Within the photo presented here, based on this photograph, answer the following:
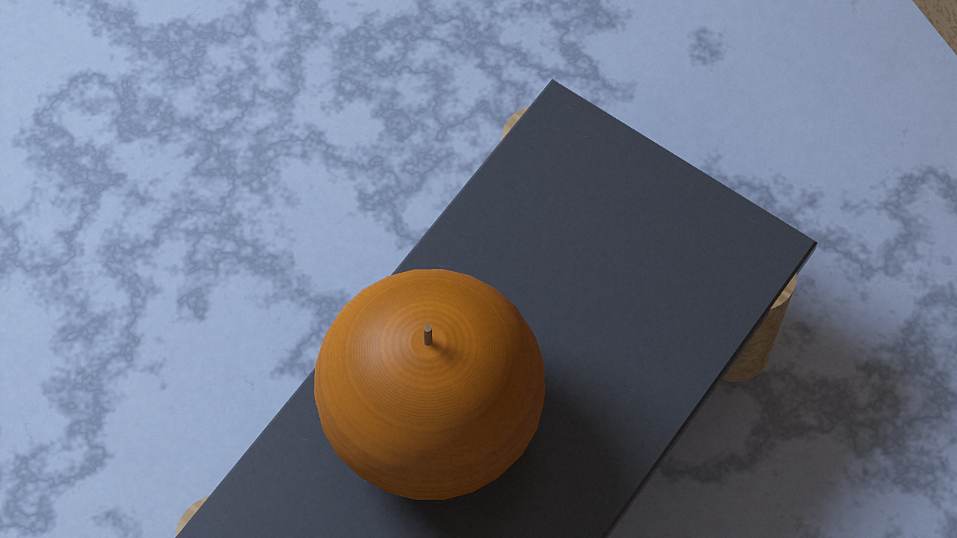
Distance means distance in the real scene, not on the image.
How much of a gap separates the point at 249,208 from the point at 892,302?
0.238 meters

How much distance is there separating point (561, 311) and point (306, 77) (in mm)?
169

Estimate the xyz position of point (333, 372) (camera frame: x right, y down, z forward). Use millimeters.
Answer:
(-42, 30, 561)

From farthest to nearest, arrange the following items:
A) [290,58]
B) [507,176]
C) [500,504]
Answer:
[290,58], [507,176], [500,504]

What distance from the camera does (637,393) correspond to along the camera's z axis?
0.615m

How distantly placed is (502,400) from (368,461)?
4.3 cm

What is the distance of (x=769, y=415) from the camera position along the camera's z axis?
2.229ft

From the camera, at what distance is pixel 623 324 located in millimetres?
625

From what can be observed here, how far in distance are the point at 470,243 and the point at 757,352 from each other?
108mm

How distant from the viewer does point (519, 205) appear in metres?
0.644

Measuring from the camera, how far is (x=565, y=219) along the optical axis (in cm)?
64.2

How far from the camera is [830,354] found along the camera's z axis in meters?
0.690

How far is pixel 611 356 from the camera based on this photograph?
24.43 inches

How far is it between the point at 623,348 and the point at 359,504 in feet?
0.326

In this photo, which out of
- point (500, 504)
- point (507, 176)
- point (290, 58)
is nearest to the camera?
point (500, 504)

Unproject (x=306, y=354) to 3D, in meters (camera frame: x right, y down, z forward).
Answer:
(-0.061, 0.031, 0.688)

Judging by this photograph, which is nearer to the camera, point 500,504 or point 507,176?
point 500,504

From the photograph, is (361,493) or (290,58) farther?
(290,58)

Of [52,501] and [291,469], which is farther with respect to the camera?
[52,501]

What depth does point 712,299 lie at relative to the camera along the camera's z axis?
630 mm

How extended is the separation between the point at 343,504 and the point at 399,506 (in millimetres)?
17

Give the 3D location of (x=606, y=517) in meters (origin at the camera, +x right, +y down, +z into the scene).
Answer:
(0.040, 0.077, 0.597)

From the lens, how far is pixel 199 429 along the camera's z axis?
0.675 metres
